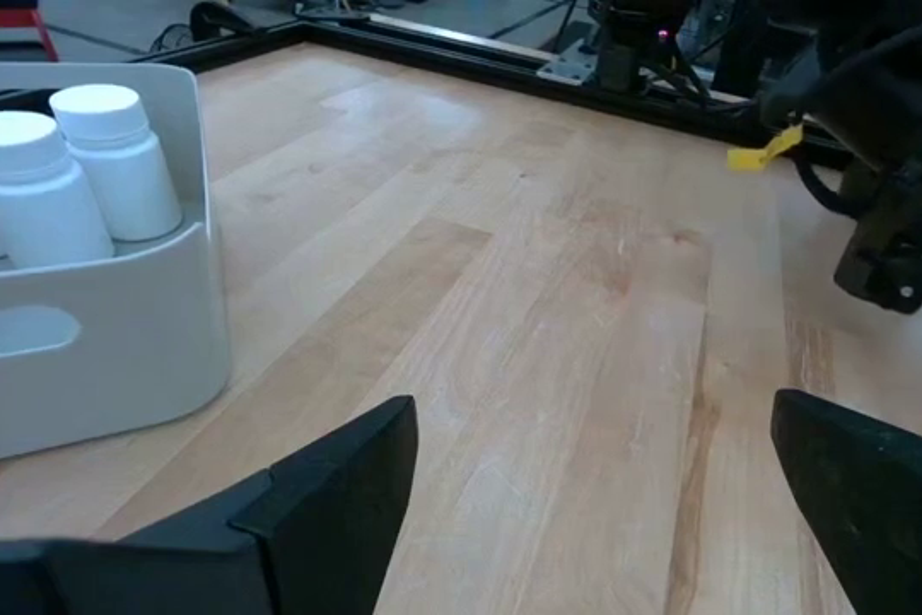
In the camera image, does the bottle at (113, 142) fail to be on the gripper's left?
no
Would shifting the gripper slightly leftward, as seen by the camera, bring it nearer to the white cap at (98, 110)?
yes
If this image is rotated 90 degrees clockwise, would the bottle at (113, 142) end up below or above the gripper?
above
